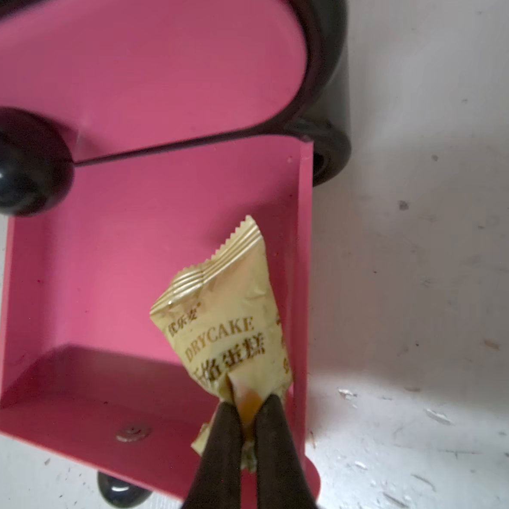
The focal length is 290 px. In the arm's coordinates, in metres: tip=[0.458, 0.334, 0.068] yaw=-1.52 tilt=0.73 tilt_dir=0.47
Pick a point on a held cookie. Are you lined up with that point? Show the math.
Held cookie: pixel (227, 323)
Spot straight below the gripper: (245, 418)
Error right in the picture ≈ -0.003 m
Error up in the picture ≈ 0.029 m
Picture right, in the arm's axes = (cos(yaw), sin(yaw)) = (cos(-1.52), sin(-1.52)) = (0.051, -0.999)
Picture up, in the arm's axes = (-sin(yaw), cos(yaw)) = (0.999, 0.051)
Move = error right × picture right + error up × picture up = -0.003 × (0.051, -0.999) + 0.029 × (0.999, 0.051) = (0.029, 0.004) m
Target = tip + move = (0.458, 0.334) + (0.029, 0.004) = (0.487, 0.338) m
Distance to move = √(0.029² + 0.004²) = 0.029 m
Lined up (within 0.02 m)? 0.029 ≥ 0.02, so no
